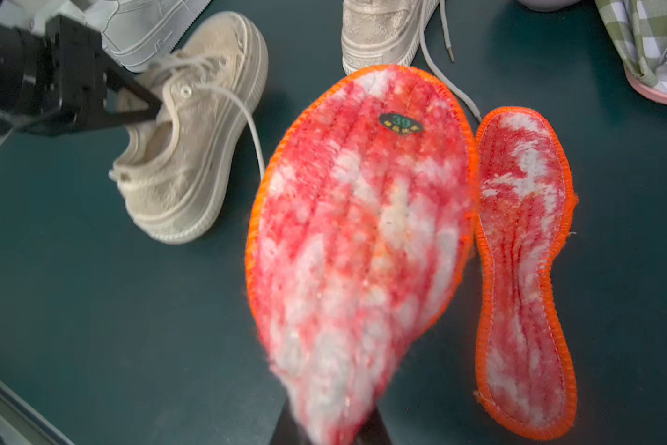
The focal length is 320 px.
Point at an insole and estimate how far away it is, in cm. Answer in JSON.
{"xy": [528, 197], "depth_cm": 25.0}
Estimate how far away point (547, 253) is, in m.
0.223
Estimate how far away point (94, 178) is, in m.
0.427
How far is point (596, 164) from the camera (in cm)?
25.8
